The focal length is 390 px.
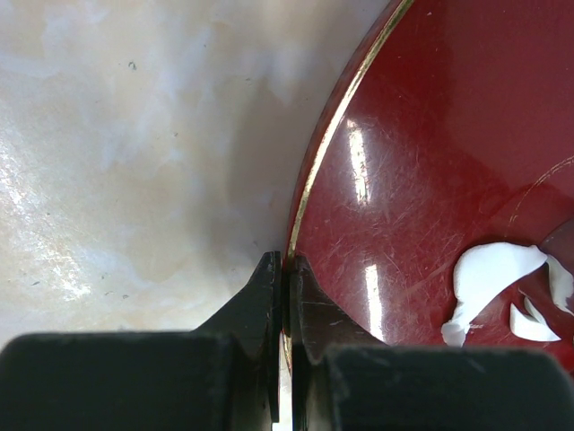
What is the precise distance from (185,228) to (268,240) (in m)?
0.032

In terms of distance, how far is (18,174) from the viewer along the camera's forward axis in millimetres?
114

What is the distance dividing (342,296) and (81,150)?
113 millimetres

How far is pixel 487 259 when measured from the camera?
0.177 metres

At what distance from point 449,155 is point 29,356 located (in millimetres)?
149

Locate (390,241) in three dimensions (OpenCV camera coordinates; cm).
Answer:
(4.3, 1.1, 16.0)

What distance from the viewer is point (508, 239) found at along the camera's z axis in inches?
7.13

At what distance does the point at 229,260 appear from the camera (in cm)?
14.9

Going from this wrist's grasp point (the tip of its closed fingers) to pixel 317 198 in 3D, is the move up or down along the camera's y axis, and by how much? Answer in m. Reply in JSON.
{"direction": "up", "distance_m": 0.025}

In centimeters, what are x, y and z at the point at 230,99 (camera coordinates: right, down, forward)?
(-1.8, -3.7, 12.2)

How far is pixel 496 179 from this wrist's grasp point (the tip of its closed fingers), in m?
0.096

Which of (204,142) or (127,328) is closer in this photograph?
(204,142)

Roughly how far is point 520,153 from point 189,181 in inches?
5.27

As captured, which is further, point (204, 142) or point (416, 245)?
point (416, 245)

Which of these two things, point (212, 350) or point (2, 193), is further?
point (2, 193)

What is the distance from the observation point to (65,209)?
0.401 feet

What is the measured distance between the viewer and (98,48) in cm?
10.6

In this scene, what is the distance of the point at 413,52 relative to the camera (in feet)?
0.418

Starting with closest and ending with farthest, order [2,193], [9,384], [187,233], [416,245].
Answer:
[9,384] → [2,193] → [187,233] → [416,245]

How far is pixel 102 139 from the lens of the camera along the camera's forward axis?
0.382 feet

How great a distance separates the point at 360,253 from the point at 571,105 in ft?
0.347

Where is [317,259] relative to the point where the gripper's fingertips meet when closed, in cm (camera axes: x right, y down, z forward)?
(1.3, -0.2, 0.3)

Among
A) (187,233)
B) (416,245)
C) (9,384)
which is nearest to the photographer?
(9,384)

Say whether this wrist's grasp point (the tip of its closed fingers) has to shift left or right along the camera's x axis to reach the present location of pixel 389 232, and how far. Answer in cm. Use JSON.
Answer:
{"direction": "right", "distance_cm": 4.3}

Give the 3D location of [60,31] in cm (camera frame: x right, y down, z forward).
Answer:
(-6.0, -4.9, 10.2)

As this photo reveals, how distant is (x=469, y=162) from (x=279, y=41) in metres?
0.089

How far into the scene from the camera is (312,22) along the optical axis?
120mm
